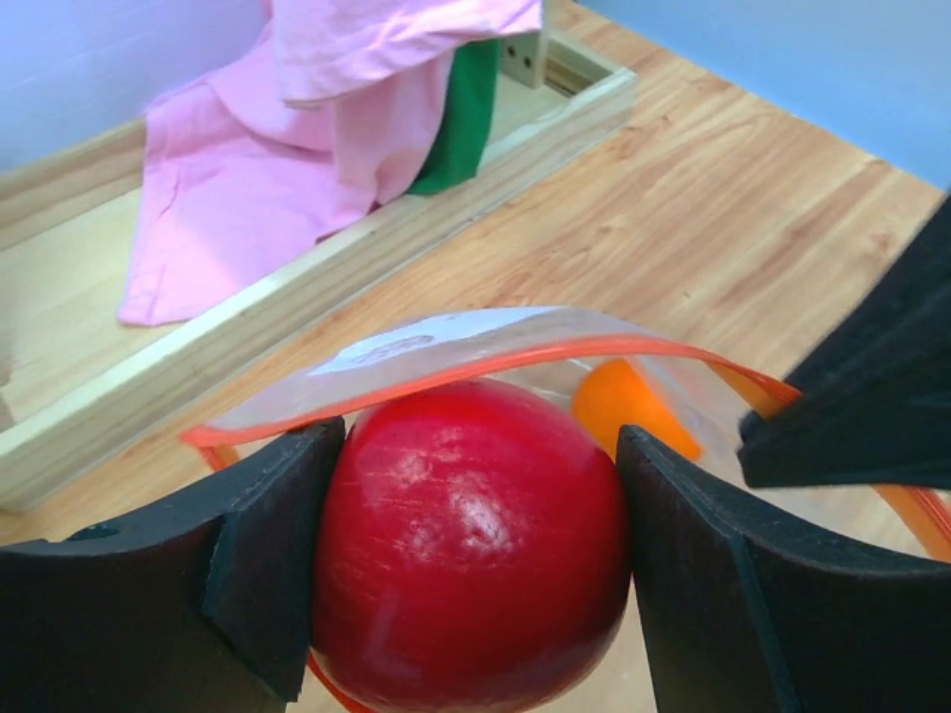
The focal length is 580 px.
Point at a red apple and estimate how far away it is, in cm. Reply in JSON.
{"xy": [473, 568], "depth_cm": 10.0}
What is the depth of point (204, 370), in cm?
37.6
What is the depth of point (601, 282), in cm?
44.7
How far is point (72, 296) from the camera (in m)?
0.428
